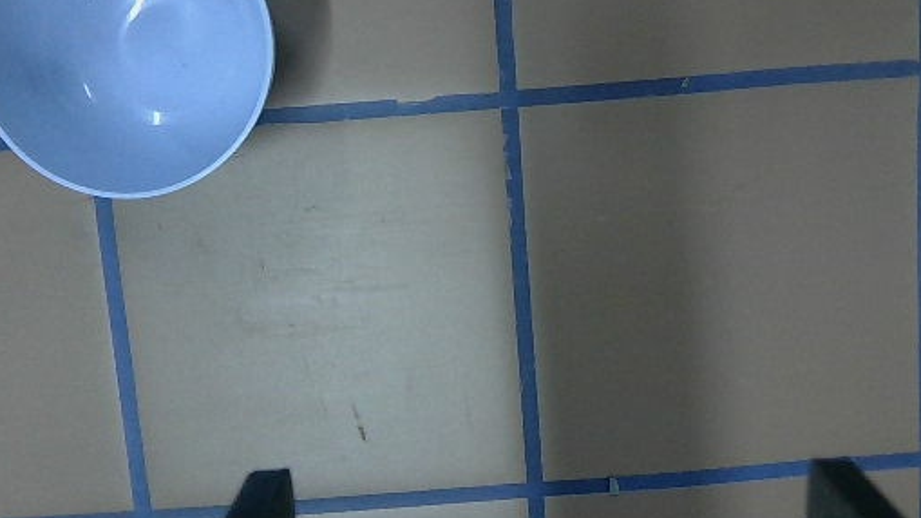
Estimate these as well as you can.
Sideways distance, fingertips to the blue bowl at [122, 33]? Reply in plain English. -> The side-to-side move that centers the gripper on the blue bowl at [122, 33] is 213mm to the left.
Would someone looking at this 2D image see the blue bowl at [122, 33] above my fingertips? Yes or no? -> Yes.
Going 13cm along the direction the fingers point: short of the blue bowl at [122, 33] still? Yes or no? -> Yes
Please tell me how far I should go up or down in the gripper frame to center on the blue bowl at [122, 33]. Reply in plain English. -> The up/down offset of the blue bowl at [122, 33] from the tool axis, in the gripper's frame, is 107mm up.
